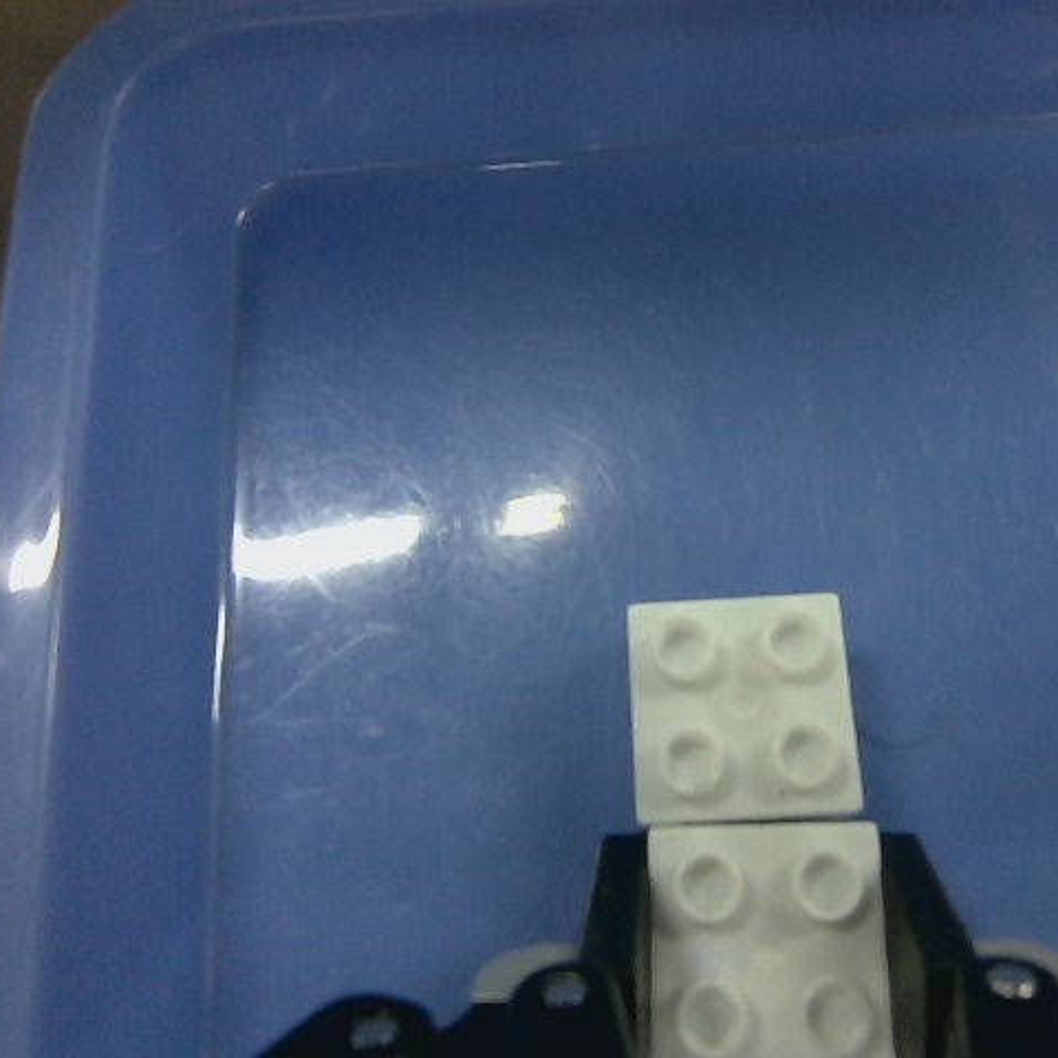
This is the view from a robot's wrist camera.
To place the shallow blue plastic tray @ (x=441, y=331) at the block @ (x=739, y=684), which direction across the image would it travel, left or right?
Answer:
right
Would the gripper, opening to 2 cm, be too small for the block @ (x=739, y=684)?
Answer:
yes
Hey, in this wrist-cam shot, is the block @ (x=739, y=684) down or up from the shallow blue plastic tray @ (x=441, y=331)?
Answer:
down
